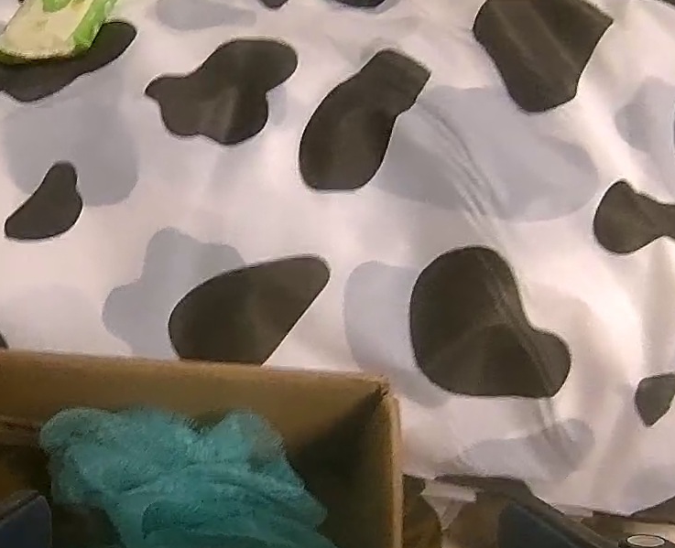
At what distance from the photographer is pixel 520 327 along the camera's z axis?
0.26 meters

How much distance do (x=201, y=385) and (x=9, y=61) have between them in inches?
8.92

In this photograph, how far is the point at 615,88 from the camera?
11.90 inches

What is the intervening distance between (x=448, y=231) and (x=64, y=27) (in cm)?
22.2

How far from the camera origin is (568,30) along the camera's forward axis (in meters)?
0.32

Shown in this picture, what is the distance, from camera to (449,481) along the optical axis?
289 mm

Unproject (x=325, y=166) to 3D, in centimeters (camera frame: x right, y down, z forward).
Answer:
(-0.5, -4.5, 28.6)

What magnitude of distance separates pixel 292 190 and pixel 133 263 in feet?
0.24

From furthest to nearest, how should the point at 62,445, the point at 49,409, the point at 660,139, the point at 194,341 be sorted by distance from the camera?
the point at 660,139, the point at 194,341, the point at 49,409, the point at 62,445

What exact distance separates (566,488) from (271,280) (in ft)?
0.53

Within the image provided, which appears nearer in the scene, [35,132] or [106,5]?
[35,132]

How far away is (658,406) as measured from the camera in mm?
267

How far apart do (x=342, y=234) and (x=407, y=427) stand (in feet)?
0.27

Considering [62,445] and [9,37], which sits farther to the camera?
[9,37]

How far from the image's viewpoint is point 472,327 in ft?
0.87

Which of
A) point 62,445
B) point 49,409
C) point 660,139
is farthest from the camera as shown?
point 660,139

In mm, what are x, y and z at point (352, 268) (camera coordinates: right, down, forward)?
(6, -2, 271)

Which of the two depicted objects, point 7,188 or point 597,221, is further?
point 7,188

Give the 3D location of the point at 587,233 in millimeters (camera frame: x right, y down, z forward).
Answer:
(101, -17, 264)

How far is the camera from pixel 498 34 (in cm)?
32.0

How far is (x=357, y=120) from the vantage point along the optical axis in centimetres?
29.5

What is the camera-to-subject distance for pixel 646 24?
316 millimetres

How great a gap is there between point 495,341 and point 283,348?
3.28 inches
